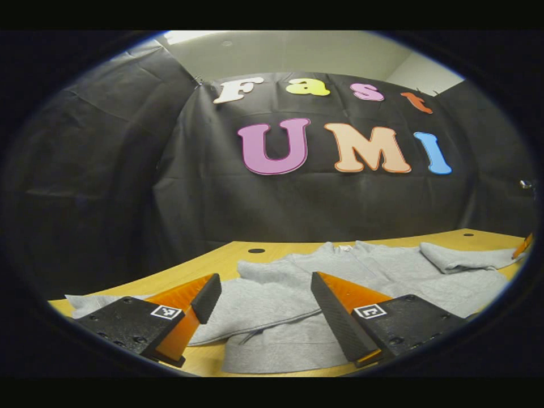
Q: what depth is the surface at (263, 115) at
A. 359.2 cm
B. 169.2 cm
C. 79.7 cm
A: C. 79.7 cm
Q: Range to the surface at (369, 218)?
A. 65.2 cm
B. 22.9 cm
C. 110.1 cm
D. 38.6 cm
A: A. 65.2 cm
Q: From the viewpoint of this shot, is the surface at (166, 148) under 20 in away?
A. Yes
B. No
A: B. No
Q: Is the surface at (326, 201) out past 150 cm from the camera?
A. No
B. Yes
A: A. No
